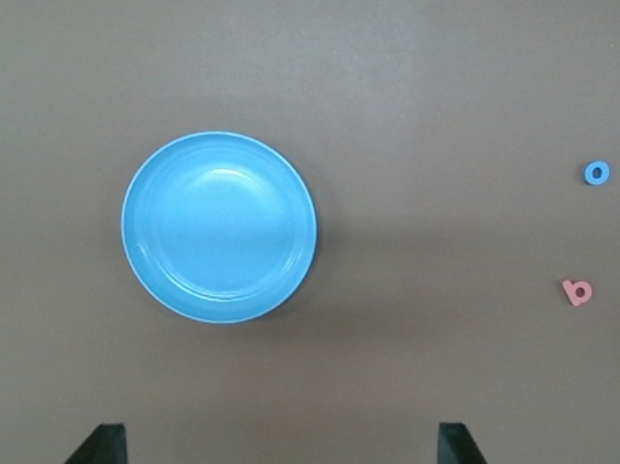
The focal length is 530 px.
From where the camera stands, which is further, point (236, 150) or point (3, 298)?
point (3, 298)

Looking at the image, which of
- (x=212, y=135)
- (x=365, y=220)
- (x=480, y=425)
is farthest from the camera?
(x=480, y=425)

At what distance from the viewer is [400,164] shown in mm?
545

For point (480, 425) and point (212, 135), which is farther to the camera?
point (480, 425)

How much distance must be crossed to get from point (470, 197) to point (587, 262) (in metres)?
0.148

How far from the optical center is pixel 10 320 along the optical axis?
58.2 cm

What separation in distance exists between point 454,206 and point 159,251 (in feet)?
1.024

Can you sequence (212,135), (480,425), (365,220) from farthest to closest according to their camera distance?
1. (480,425)
2. (365,220)
3. (212,135)

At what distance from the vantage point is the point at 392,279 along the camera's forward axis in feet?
1.860

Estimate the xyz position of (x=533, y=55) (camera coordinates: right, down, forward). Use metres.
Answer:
(0.222, -0.176, 0.522)

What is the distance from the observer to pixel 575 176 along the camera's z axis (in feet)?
1.783

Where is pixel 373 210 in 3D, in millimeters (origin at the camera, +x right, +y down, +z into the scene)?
(66, -22, 554)

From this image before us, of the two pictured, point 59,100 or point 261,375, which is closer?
point 59,100

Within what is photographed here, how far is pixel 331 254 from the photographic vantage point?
563mm

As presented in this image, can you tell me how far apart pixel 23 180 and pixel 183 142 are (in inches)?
7.09

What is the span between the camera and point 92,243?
56.5 centimetres

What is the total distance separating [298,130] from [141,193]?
0.562 ft

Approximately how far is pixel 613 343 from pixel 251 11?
523mm

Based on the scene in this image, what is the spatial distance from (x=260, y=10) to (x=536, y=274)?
0.396m

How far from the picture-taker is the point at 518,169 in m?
0.543

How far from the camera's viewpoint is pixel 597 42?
0.519 metres

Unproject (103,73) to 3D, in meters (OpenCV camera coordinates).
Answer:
(-0.208, -0.160, 0.533)

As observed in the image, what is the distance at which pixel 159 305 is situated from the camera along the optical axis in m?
0.576
